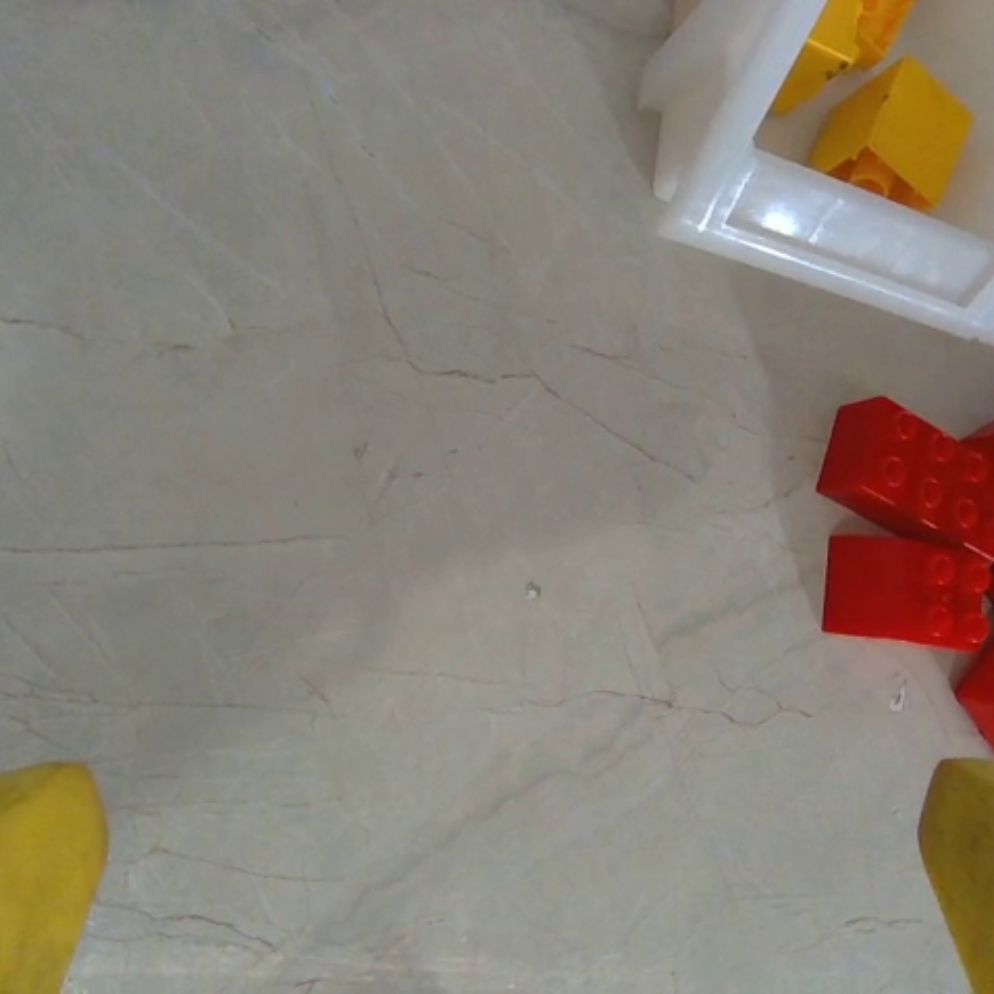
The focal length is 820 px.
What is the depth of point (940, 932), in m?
0.27
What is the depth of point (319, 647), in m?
0.20
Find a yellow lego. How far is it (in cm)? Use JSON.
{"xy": [893, 140], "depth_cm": 24.8}
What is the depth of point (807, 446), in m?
0.27
